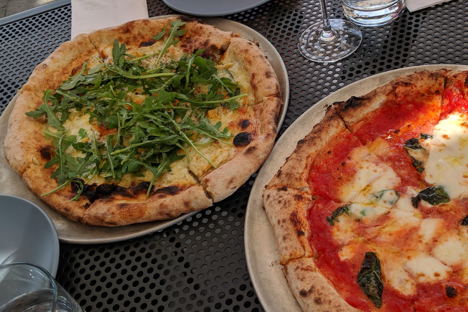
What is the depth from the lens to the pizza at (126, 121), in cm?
59.6
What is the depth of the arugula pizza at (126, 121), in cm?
59.6
